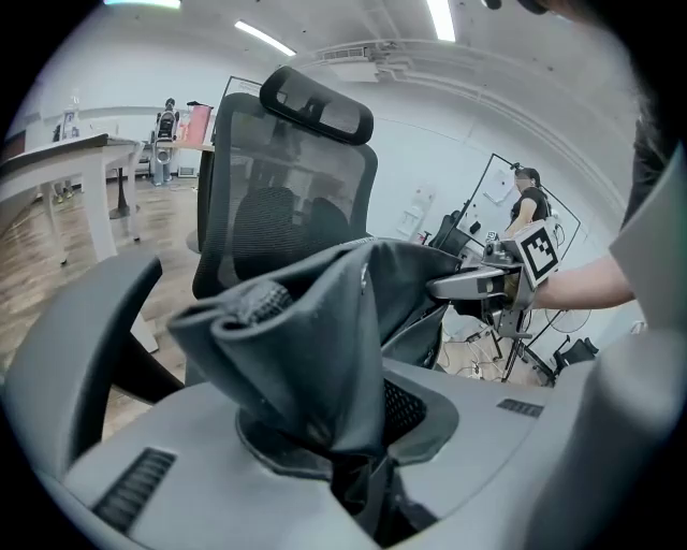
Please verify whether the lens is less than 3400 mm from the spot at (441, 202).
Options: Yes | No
Yes
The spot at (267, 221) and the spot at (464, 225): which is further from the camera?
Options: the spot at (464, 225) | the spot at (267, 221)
the spot at (464, 225)
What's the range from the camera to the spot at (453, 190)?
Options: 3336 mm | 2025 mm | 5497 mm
2025 mm
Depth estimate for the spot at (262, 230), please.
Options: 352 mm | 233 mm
352 mm
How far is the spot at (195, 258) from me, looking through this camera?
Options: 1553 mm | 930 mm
930 mm
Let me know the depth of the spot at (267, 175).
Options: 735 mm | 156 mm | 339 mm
339 mm
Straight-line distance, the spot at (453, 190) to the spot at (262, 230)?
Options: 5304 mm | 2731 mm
2731 mm
